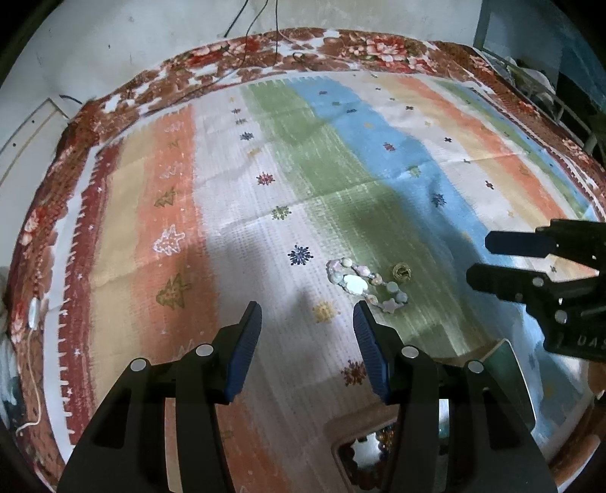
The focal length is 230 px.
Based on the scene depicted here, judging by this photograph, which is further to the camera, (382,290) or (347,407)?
(382,290)

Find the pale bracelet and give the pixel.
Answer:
(364,283)

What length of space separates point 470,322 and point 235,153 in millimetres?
368

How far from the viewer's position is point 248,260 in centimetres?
22.4

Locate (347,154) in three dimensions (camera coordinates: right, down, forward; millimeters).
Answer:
(58, -136, 306)

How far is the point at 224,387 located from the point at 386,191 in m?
0.269

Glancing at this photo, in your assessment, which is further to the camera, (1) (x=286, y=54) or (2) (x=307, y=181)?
(1) (x=286, y=54)

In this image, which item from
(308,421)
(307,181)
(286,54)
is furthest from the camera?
(286,54)

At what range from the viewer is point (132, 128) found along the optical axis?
0.394m

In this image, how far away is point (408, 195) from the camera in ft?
0.876

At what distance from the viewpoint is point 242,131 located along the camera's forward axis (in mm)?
342

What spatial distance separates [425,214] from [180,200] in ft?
1.001

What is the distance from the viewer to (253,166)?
0.293 m

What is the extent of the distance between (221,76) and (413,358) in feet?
2.433

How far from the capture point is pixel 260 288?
0.209 metres

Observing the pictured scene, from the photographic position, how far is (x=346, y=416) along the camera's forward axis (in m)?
0.151

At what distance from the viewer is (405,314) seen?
196mm

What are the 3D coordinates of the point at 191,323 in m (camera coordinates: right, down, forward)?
(-0.106, 0.067, 0.188)
